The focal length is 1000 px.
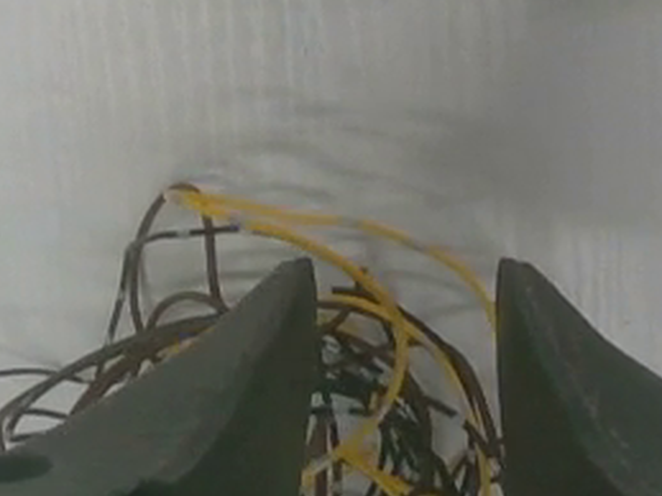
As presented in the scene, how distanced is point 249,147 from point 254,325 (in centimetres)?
9.6

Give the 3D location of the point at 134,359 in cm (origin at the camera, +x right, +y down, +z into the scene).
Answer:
(-4.3, 2.4, 22.6)

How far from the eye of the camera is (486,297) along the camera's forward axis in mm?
201

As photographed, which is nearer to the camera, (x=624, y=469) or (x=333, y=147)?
(x=624, y=469)

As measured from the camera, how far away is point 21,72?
222 millimetres

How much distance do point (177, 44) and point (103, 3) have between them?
1.9cm

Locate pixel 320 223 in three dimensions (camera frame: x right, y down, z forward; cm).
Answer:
(-0.2, -0.5, 20.8)

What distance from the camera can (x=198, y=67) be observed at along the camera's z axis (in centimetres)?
20.7

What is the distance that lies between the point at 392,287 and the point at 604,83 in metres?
0.060

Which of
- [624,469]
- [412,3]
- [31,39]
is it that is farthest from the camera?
[31,39]

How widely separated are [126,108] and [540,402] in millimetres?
137

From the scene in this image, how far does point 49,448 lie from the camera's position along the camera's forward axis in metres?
0.085

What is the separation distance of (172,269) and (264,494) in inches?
4.66

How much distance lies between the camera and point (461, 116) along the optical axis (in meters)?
0.191

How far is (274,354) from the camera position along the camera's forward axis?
0.383ft

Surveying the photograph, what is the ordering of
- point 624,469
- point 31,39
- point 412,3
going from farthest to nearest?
point 31,39
point 412,3
point 624,469

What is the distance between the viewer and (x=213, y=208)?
0.706ft

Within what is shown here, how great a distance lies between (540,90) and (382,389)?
0.223 ft

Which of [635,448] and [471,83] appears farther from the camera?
[471,83]

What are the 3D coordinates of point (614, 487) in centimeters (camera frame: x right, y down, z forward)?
(2.0, 1.7, 7.0)

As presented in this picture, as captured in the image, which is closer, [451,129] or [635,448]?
[635,448]

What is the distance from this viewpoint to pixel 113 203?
224 millimetres

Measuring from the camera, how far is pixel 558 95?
7.21 inches
